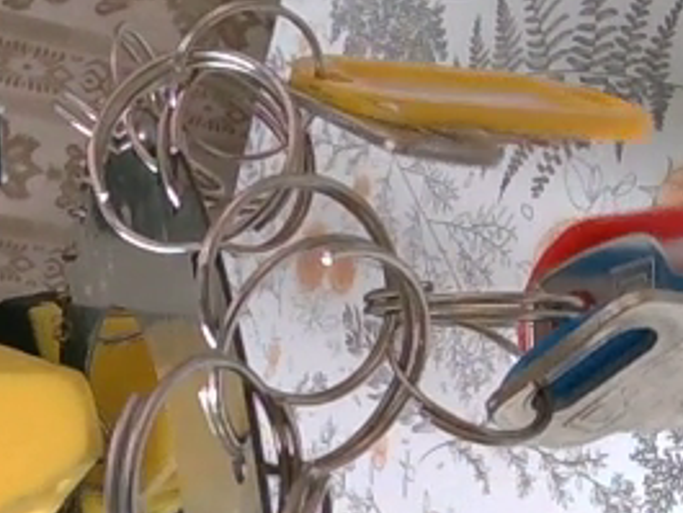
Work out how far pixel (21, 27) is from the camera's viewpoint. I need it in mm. roughly 696 mm
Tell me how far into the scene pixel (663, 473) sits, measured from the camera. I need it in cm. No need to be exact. roughly 32 cm
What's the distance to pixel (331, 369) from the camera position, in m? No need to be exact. roughly 0.53 m
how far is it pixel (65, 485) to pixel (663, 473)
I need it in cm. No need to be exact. roughly 22 cm
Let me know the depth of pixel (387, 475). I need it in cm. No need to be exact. roughly 47 cm
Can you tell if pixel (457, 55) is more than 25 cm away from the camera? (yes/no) yes
